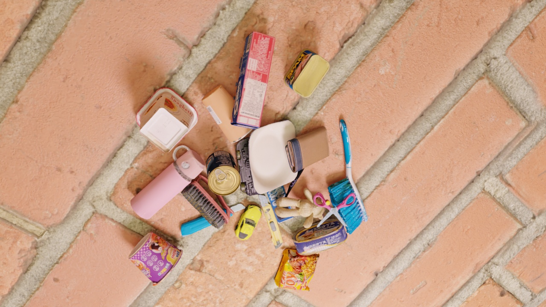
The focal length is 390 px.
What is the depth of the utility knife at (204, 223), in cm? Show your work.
Edge pixels: (180, 231), (245, 206)
Physical size across the line of sight ≈ 18.3 cm
Apparent size = sqrt((245 - 180)^2 + (231 - 206)^2) = 70 px
Depth = focal length * physical size / apparent size = 390 * 18.3 / 70 = 102.0 cm
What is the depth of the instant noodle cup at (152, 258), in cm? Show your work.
Edge pixels: (176, 246), (148, 278)
Physical size across the line of sight ≈ 10.9 cm
Apparent size = sqrt((176 - 148)^2 + (278 - 246)^2) = 43 px
Depth = focal length * physical size / apparent size = 390 * 10.9 / 43 = 98.9 cm
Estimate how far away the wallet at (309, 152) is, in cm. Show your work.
Edge pixels: (287, 158), (327, 140)
Physical size across the line of sight ≈ 11.1 cm
Apparent size = sqrt((327 - 287)^2 + (158 - 140)^2) = 44 px
Depth = focal length * physical size / apparent size = 390 * 11.1 / 44 = 98.4 cm
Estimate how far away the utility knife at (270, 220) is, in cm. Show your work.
Edge pixels: (263, 195), (279, 246)
Physical size across the line of sight ≈ 15.0 cm
Apparent size = sqrt((279 - 263)^2 + (246 - 195)^2) = 53 px
Depth = focal length * physical size / apparent size = 390 * 15.0 / 53 = 110.4 cm
